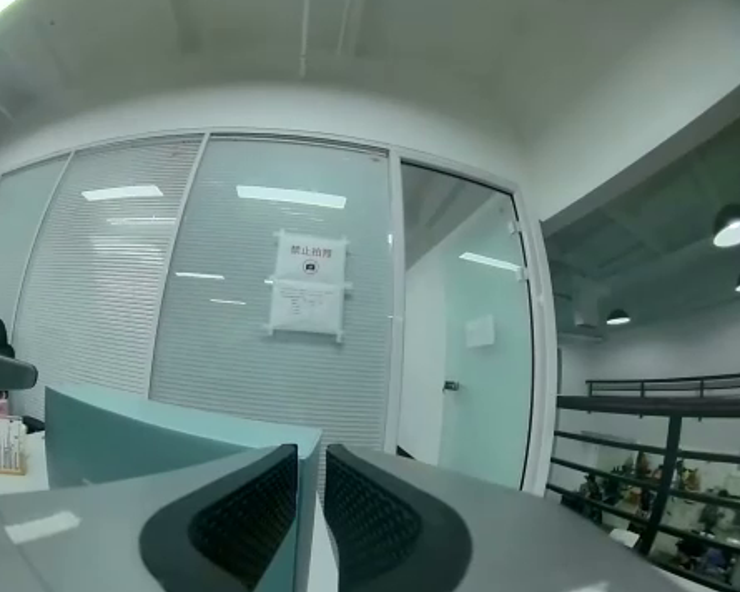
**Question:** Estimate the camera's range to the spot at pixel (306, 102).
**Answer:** Roughly 1381mm from the viewpoint.

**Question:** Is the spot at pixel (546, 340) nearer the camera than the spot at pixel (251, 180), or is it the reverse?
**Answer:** The spot at pixel (251, 180) is nearer.

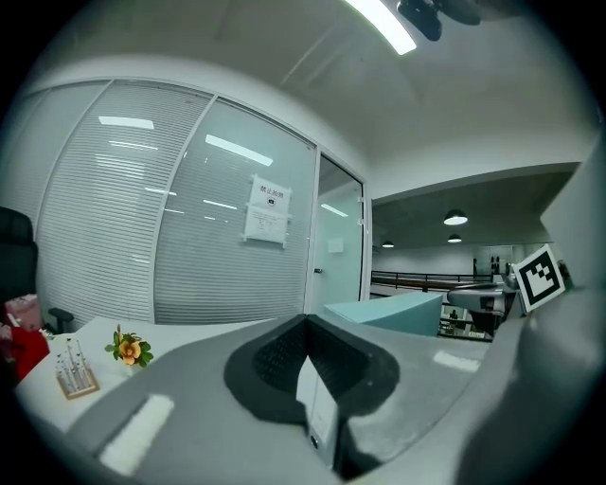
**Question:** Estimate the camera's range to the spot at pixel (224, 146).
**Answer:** Roughly 819mm from the viewpoint.

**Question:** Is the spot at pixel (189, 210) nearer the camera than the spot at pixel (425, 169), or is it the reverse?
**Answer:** The spot at pixel (189, 210) is nearer.

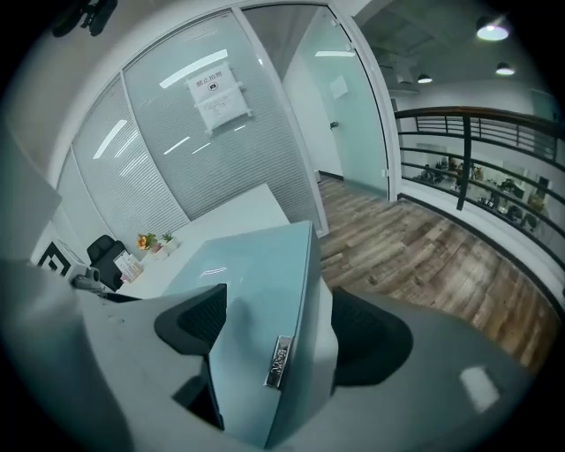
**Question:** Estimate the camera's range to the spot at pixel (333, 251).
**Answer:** Roughly 1112mm from the viewpoint.

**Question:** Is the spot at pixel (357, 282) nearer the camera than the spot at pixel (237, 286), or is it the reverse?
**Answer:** The spot at pixel (237, 286) is nearer.

